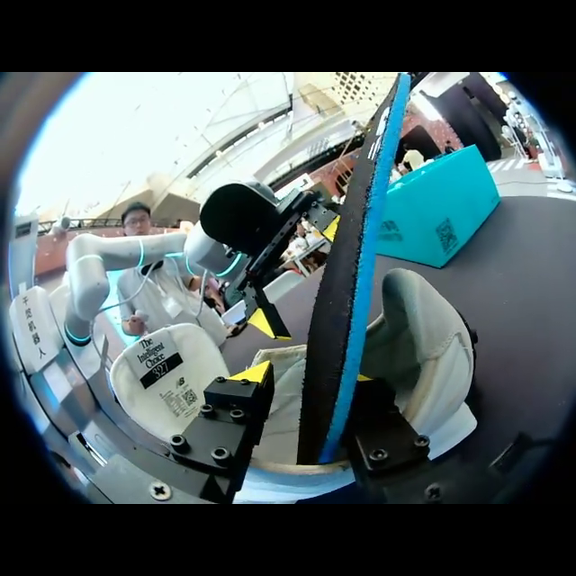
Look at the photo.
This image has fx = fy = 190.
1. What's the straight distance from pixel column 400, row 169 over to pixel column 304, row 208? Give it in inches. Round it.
About 222 in.
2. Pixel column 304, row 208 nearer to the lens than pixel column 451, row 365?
No.
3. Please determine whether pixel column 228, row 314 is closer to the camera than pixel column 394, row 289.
No.
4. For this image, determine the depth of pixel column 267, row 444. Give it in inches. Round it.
About 7 in.
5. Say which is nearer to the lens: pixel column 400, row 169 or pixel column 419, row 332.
Pixel column 419, row 332.
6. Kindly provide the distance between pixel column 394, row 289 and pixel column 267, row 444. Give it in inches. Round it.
About 9 in.
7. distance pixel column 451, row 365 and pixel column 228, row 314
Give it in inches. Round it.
About 71 in.
